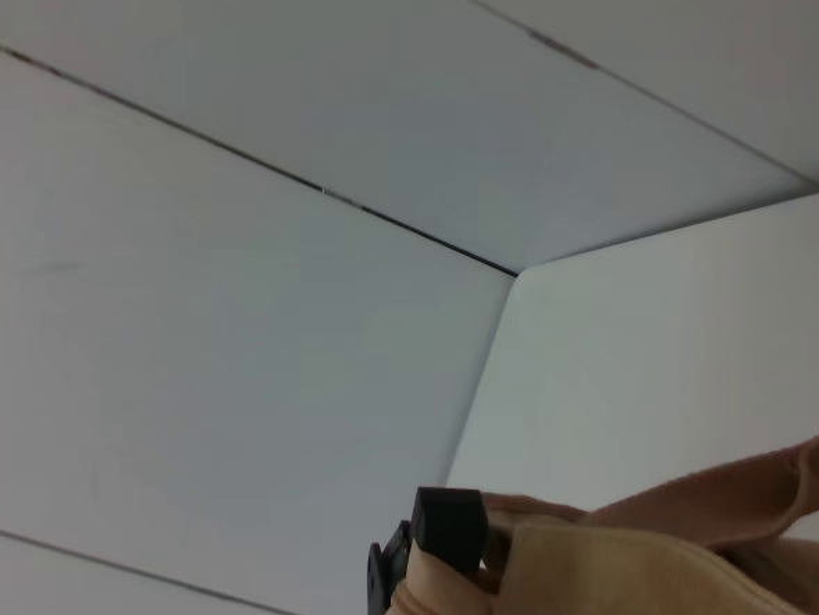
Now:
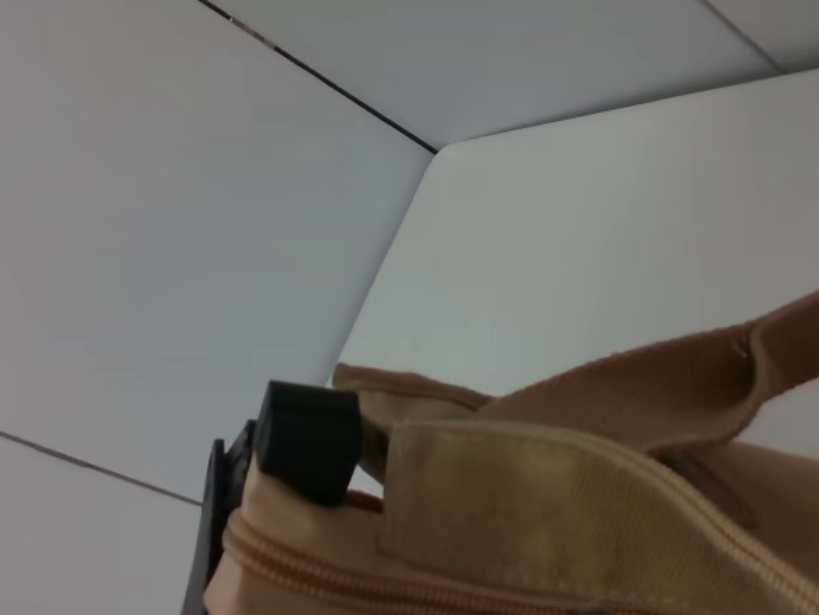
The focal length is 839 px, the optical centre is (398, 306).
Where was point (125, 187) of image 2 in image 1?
[246, 343]
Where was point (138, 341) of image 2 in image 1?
[268, 480]
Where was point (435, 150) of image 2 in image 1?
[516, 274]
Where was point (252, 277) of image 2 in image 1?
[362, 410]
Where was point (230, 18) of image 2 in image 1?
[322, 190]
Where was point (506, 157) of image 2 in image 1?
[582, 278]
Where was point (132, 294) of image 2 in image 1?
[259, 437]
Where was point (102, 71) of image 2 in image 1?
[220, 248]
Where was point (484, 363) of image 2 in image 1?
[586, 474]
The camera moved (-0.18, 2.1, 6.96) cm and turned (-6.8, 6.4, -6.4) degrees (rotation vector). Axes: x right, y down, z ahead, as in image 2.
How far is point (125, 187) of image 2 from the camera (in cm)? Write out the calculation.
Same point in image 1: (246, 343)
Lens distortion: small
Corrected for the turn = (246, 343) rotated by (6.8, -6.4, 6.4) degrees = (149, 220)
Parallax in y = 220 - 187 = 33 px
Pixels from centre = 220 - 306 = -86 px
Depth = (focal length * move down - pixels from centre * move ahead) / parallax = (839 * 2.1 - (-86) * 6.96) / 33 = (1761.9 - (-598.56)) / 33 = 2360.46 / 33 = 71.5 cm
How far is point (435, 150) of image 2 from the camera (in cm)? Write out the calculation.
Same point in image 1: (516, 274)
Lens distortion: small
Corrected for the turn = (516, 274) rotated by (6.8, -6.4, 6.4) degrees = (431, 182)
Parallax in y = 182 - 150 = 32 px
Pixels from centre = 182 - 306 = -124 px
Depth = (focal length * move down - pixels from centre * move ahead) / parallax = (839 * 2.1 - (-124) * 6.96) / 32 = (1761.9 - (-863.04)) / 32 = 2624.94 / 32 = 82.0 cm
